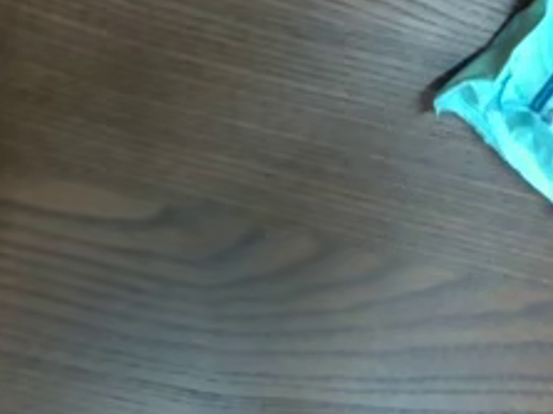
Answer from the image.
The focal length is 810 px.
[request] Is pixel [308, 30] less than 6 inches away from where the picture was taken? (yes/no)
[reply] no
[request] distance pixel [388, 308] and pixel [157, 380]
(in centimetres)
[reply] 10.9 centimetres
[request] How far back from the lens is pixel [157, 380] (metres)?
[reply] 0.375 metres
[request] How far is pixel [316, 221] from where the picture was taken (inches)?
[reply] 13.9 inches
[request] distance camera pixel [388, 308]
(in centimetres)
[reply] 35.8 centimetres
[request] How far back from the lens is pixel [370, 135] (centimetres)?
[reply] 34.1 centimetres
